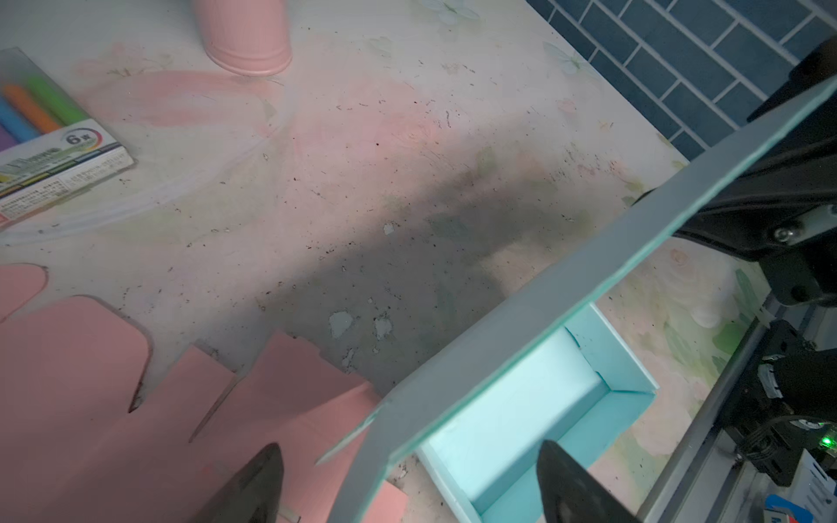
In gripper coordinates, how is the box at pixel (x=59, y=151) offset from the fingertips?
26.1 centimeters left, then 7.4 centimeters up, then 18.5 centimeters forward
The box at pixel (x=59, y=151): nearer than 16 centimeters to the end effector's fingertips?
no
